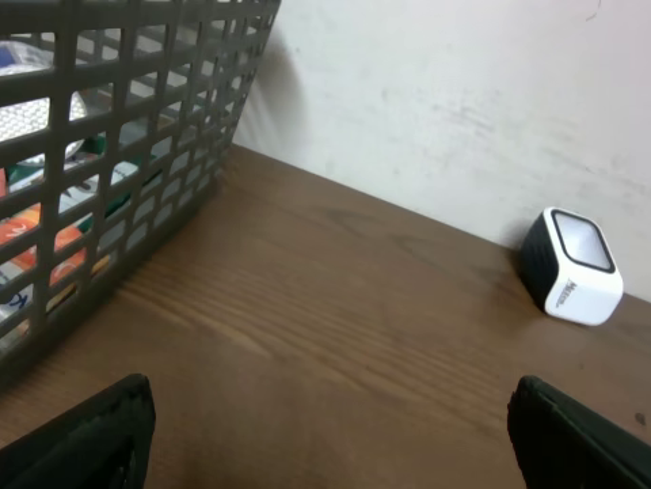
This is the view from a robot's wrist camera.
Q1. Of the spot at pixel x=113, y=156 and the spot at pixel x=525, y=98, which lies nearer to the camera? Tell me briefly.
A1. It's the spot at pixel x=113, y=156.

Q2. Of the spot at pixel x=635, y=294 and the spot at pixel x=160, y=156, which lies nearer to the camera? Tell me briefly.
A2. It's the spot at pixel x=160, y=156.

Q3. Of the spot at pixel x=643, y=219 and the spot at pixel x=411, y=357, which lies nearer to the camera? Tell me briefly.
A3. It's the spot at pixel x=411, y=357.

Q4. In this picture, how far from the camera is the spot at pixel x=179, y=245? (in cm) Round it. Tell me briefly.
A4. It's roughly 39 centimetres from the lens.

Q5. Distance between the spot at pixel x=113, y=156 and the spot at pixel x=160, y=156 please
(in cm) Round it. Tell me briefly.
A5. Around 6 centimetres, point to point.

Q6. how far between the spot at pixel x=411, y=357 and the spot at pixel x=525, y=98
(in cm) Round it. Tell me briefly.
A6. That's roughly 36 centimetres.

